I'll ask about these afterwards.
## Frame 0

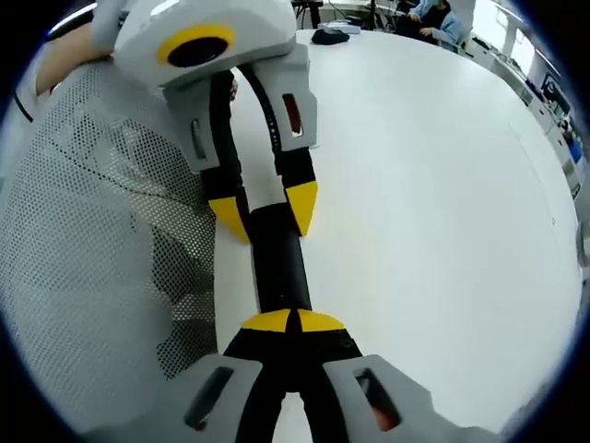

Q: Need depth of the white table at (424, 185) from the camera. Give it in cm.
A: Approximately 16.2 cm.
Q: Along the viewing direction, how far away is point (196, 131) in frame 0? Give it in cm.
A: 10.3 cm or so.
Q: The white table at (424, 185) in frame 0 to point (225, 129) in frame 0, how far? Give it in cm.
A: It's about 18.6 cm.
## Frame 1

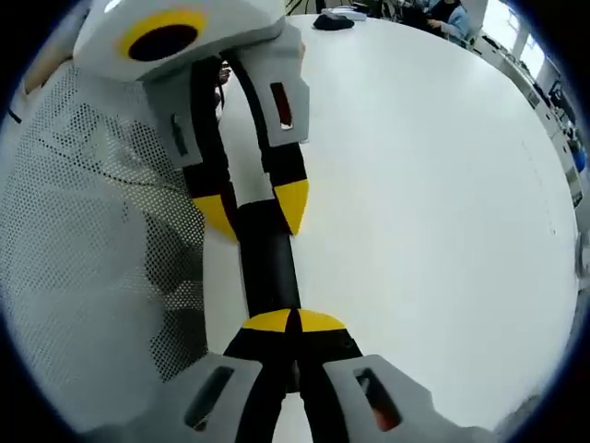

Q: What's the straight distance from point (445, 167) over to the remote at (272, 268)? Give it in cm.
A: About 19.9 cm, straight-line.
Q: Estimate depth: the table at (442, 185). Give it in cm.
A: Maybe 14.9 cm.
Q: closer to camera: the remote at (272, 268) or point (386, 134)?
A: The remote at (272, 268) is nearer the lens.
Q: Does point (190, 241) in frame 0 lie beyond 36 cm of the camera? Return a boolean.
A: False
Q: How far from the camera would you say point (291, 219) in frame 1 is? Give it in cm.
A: Approximately 13.1 cm.
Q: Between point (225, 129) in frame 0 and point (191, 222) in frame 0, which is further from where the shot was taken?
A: Farther: point (191, 222) in frame 0
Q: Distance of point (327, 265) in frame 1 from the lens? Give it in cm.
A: Maybe 14.3 cm.
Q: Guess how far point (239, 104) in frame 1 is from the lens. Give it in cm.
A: I'd estimate 20.3 cm.
